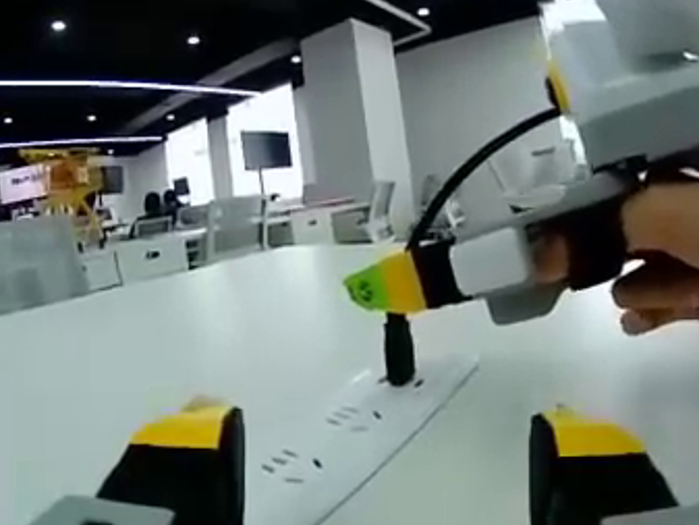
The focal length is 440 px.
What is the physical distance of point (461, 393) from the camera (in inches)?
8.15

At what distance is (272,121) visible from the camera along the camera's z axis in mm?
5624

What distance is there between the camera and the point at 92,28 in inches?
125.55

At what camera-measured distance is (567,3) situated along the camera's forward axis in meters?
3.37

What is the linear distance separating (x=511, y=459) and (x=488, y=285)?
68 mm

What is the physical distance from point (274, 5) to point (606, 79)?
14.234ft

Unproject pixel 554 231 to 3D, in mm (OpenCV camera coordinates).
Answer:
(72, -9, 141)

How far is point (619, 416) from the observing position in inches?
5.86

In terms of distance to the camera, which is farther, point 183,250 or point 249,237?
point 249,237

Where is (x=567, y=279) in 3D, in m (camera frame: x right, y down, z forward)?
(0.082, 0.008, 0.151)

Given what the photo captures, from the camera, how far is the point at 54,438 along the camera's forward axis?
18.4 centimetres

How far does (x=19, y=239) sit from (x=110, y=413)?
38.12 inches

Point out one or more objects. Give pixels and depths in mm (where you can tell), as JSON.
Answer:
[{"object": "white power strip", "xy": [341, 447], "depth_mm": 175}, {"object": "black USB connector", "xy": [397, 349], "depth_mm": 218}, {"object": "data cable", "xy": [482, 162]}]

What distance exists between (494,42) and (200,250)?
13.184 feet

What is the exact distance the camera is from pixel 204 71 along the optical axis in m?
4.98

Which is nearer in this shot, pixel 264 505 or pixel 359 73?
pixel 264 505

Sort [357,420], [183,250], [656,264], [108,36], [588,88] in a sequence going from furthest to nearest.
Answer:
[108,36] → [183,250] → [357,420] → [656,264] → [588,88]

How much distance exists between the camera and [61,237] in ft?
3.16
